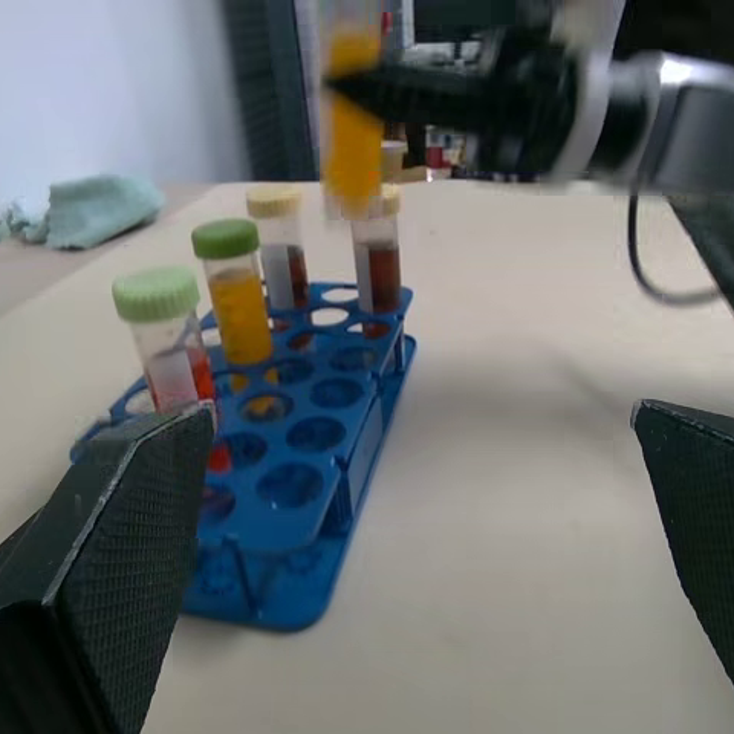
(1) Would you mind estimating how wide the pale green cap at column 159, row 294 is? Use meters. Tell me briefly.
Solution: The pale green cap at column 159, row 294 is roughly 0.033 m across.
